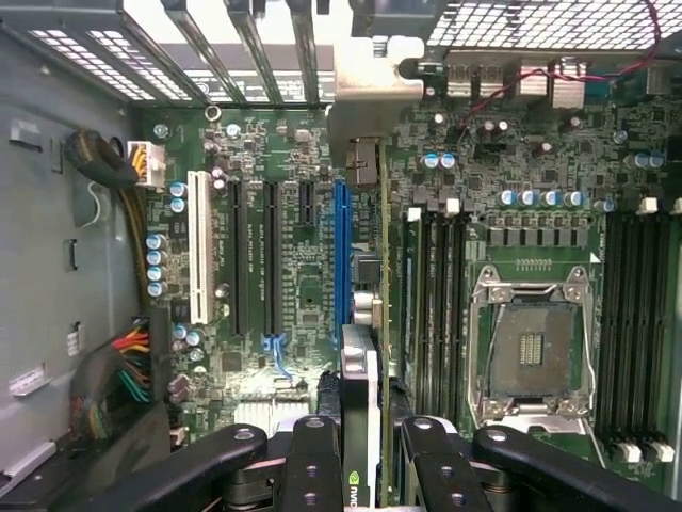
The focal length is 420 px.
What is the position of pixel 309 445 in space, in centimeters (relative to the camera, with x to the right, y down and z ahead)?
(-0.7, 4.3, 9.6)

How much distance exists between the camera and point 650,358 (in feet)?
0.84

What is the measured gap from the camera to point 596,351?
10.19 inches

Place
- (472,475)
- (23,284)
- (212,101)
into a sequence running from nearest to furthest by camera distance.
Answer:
(472,475) → (23,284) → (212,101)

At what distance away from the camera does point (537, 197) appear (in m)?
0.25

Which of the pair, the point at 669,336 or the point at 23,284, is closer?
the point at 23,284

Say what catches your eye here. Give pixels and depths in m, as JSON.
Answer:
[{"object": "gpu", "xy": [360, 384], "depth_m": 0.129}, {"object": "CPU socket", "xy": [533, 341], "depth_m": 0.256}]

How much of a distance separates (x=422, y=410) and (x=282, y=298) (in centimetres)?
10.9

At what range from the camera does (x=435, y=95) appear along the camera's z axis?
24.0cm

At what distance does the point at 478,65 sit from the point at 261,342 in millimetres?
199

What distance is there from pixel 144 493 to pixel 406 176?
0.683ft

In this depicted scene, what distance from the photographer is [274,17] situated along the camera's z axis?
14.3 cm

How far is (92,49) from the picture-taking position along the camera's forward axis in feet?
0.53

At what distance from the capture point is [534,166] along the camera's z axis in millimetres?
249

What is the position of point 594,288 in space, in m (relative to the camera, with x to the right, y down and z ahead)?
(0.156, 0.017, 0.255)

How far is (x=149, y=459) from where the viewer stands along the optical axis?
20.7cm

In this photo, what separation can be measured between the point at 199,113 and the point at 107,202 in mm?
75

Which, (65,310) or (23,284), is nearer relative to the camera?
(23,284)
